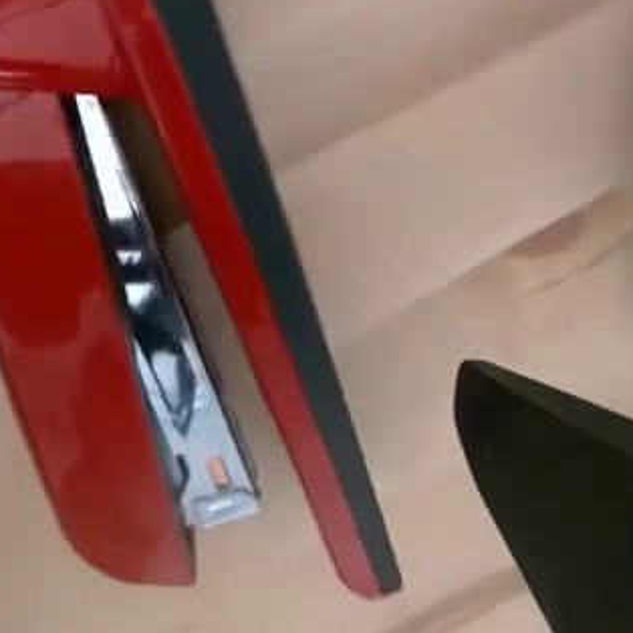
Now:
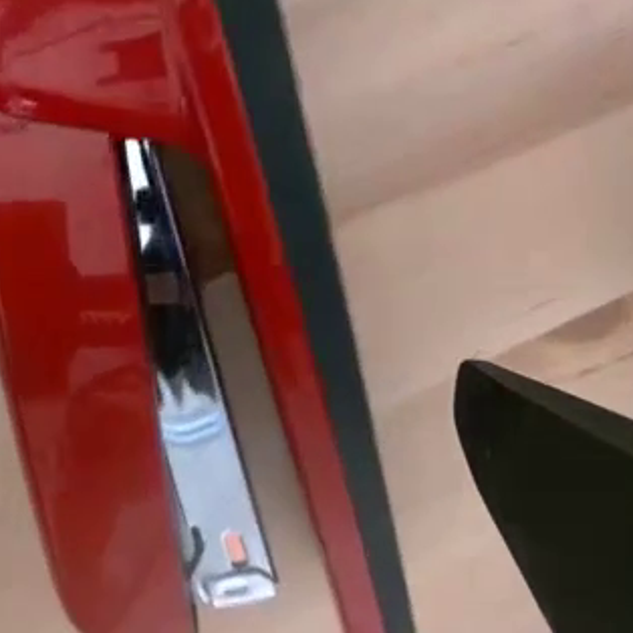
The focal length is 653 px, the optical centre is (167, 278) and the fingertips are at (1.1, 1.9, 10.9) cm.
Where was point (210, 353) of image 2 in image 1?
[179, 304]
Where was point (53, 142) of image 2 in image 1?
[6, 106]
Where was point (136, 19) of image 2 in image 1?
out of view
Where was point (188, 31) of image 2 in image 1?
out of view
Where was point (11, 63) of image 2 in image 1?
out of view
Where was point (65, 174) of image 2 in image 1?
[20, 136]
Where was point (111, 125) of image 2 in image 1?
[57, 85]
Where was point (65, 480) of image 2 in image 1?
[64, 444]
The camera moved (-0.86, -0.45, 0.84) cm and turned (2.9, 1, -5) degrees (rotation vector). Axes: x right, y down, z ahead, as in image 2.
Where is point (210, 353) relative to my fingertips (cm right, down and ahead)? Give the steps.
In image 1: (179, 304)
Lens distortion: small
With the camera's turn undone = (179, 304) rotated by (-2.9, -1, 5) degrees = (164, 338)
Disparity in x = 164 - 210 = -46 px
Pixels from centre = 164 - 167 = -3 px
Depth = (focal length * move right - pixels from centre * move ahead) / disparity = (653 * (-0.86) - (-3) * 0.84) / (-46) = (-561.58 - (-2.52)) / (-46) = -559.06 / (-46) = 12.2 cm
Right of the camera = (x - centre x) * depth / focal length = (210 - 167) * 12.2 / 653 = 0.8 cm
Down from the camera = (y - centre y) * depth / focal length = (353 - 278) * 12.2 / 653 = 1.4 cm
From the fingertips = (right, down, depth) - fingertips = (0.8, 1.4, 12.2) - (1.1, 1.9, 10.9) = (-0.3, -0.5, 1.3) cm
Would the fingertips close on that exact spot? maybe
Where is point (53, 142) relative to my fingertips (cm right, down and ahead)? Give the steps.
In image 1: (6, 106)
Lens distortion: small
With the camera's turn undone = (6, 106) rotated by (-2.9, -1, 5) degrees = (10, 127)
Disparity in x = 10 - 53 = -43 px
Pixels from centre = 10 - 167 = -157 px
Depth = (focal length * move right - pixels from centre * move ahead) / disparity = (653 * (-0.86) - (-157) * 0.84) / (-43) = (-561.58 - (-131.88)) / (-43) = -429.7 / (-43) = 10.0 cm
Right of the camera = (x - centre x) * depth / focal length = (53 - 167) * 10.0 / 653 = -1.7 cm
Down from the camera = (y - centre y) * depth / focal length = (142 - 278) * 10.0 / 653 = -2.1 cm
From the fingertips = (right, down, depth) - fingertips = (-1.7, -2.1, 10.0) - (1.1, 1.9, 10.9) = (-2.8, -4.0, -0.9) cm
Would the fingertips close on that exact spot? no
